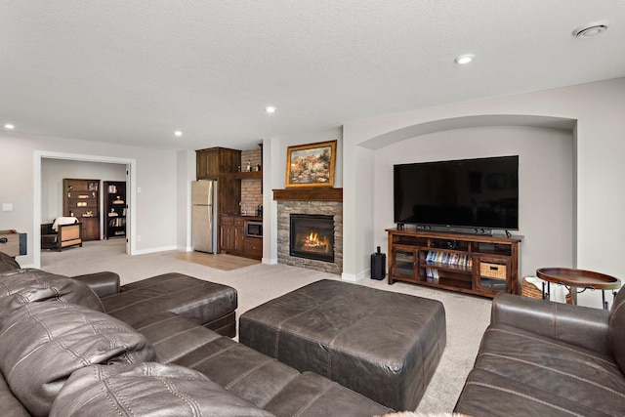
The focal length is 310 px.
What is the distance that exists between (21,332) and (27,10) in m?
1.96

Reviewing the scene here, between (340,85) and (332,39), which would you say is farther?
(340,85)

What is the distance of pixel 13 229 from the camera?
16.6ft

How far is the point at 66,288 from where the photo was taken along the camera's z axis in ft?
4.85

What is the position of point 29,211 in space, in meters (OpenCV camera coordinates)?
(-4.84, 0.05, 5.22)

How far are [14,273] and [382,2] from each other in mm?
2362

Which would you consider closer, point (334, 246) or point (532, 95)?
point (532, 95)

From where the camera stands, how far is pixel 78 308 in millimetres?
1065

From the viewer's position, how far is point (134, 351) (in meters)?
0.89

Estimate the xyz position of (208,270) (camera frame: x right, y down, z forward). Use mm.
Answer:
(-1731, 1024, 5078)

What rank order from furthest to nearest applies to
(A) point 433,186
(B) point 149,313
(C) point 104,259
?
(C) point 104,259 > (A) point 433,186 > (B) point 149,313

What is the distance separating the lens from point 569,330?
1635 mm

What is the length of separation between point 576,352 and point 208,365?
1.77 metres

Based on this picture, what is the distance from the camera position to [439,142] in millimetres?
4246

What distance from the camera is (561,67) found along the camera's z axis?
2.57 metres

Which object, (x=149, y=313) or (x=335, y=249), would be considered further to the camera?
(x=335, y=249)

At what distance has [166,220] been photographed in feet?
23.2

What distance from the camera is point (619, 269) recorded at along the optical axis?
110 inches

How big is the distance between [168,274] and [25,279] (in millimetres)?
1628

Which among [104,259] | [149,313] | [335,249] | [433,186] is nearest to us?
[149,313]

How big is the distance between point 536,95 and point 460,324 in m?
2.45

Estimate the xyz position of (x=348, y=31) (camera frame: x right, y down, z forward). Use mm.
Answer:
(238, -1178, 2033)

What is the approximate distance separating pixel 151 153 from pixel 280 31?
5.78m
